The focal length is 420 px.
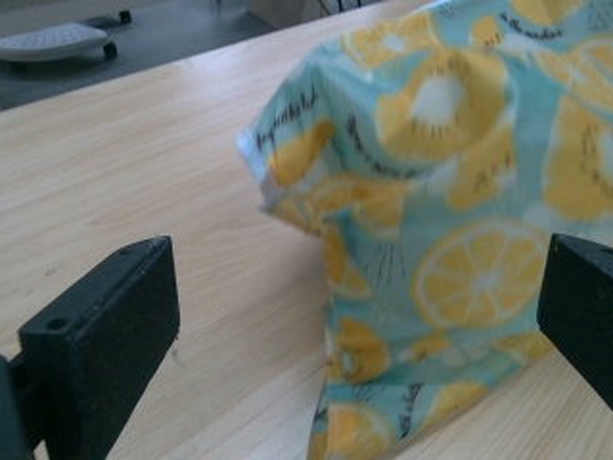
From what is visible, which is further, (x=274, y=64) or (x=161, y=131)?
(x=274, y=64)

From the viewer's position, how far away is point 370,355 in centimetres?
18.2

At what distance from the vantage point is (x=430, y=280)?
0.17 meters

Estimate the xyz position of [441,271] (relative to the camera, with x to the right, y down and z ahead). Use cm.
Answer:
(5.7, 1.7, 17.3)

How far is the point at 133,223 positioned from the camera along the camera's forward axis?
279mm

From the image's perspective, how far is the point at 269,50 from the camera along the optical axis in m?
0.45

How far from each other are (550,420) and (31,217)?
329 mm

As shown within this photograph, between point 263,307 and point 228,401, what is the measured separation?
54 millimetres

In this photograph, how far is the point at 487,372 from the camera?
0.631 ft

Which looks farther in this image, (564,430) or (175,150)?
(175,150)

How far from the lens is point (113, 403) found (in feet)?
0.24

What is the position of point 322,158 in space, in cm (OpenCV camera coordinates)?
(0.6, -2.8, 16.5)

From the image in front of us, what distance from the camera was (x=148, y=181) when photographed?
12.08 inches

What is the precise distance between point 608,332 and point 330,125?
116 millimetres

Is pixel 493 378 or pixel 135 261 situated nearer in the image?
pixel 135 261

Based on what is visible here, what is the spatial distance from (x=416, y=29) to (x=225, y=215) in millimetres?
164

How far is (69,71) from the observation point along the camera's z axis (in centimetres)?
160.6
